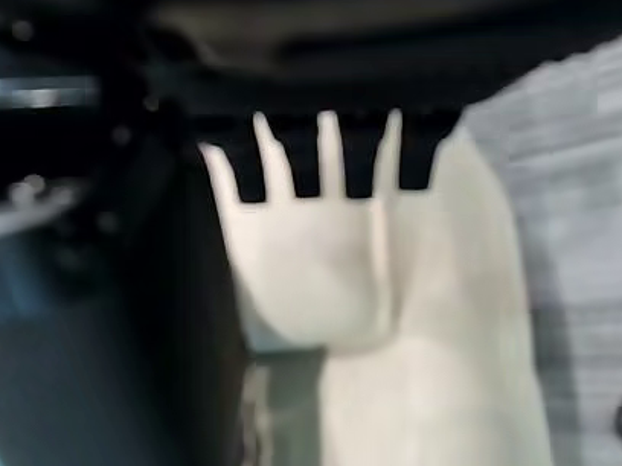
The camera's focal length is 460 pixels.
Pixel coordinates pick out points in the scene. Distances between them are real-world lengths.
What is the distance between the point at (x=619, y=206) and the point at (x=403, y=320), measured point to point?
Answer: 18.1 in
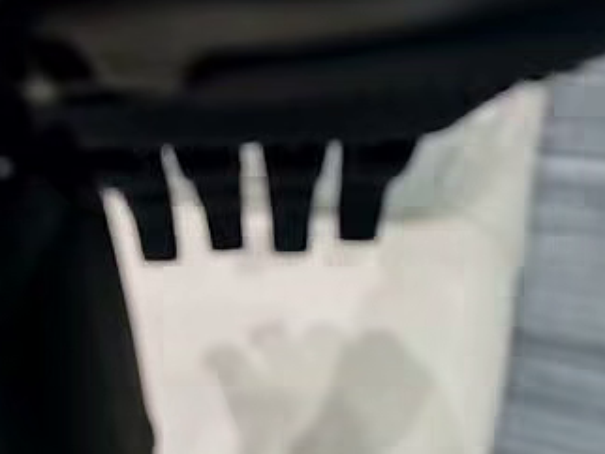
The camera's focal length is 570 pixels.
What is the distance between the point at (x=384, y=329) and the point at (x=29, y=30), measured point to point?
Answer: 8.2 in
